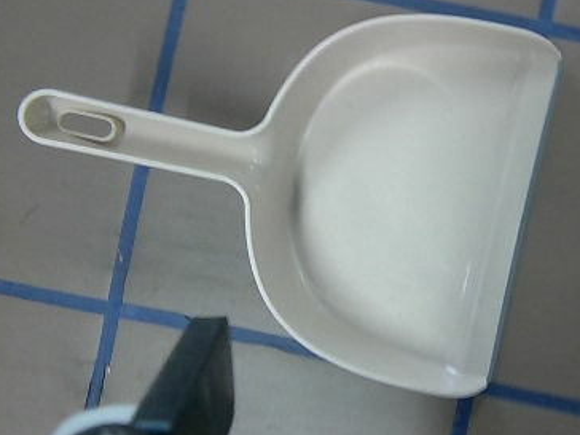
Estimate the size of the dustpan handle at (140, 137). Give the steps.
Real size ≈ 14.7 cm
Edges: (17, 112), (262, 163)
Size in pixels = sqrt((262 - 17)^2 + (163 - 112)^2) = 250 px
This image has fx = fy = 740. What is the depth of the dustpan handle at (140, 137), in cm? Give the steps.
Depth = focal length * real size / size in pixels = 740 * 14.7 / 250 = 43.5 cm
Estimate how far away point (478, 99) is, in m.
0.482
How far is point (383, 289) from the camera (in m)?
0.485
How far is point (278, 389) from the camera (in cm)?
47.5
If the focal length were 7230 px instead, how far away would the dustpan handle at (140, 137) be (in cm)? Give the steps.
Depth = focal length * real size / size in pixels = 7230 * 14.7 / 250 = 425.1 cm
